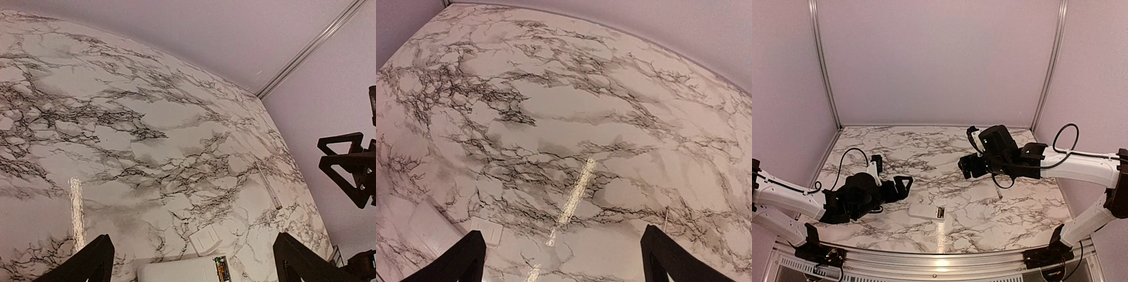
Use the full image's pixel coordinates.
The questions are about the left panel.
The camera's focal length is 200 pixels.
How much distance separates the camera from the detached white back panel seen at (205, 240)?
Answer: Approximately 0.259 meters.
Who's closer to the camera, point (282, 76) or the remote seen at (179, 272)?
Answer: The remote seen at (179, 272).
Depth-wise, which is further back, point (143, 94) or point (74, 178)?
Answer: Point (143, 94).
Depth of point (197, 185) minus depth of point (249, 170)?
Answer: Approximately -0.119 meters.
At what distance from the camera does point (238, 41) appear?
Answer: Approximately 0.609 meters.
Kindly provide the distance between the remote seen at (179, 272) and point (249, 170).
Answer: Approximately 0.295 meters.
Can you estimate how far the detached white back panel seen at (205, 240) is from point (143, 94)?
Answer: Approximately 0.280 meters.
